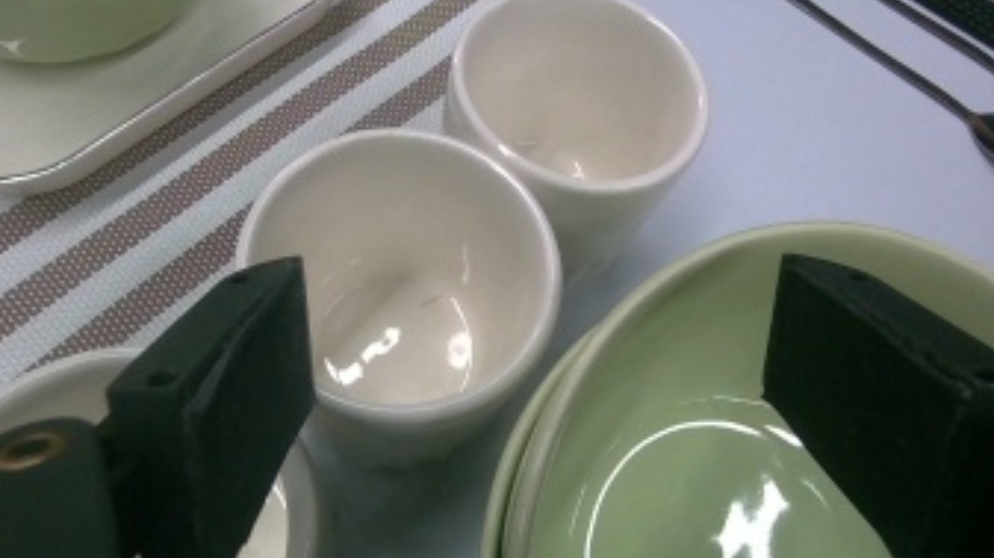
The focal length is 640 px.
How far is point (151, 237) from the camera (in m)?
0.189
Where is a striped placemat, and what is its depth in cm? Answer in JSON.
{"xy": [7, 281], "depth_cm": 17.7}
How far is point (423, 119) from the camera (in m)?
0.223
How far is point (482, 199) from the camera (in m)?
0.143
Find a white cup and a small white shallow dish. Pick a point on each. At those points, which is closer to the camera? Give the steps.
White cup: at (576, 101), depth ≈ 19.4 cm
Small white shallow dish: at (42, 403), depth ≈ 10.6 cm
Comparison: 10.6 < 19.4
Closer to the camera: small white shallow dish
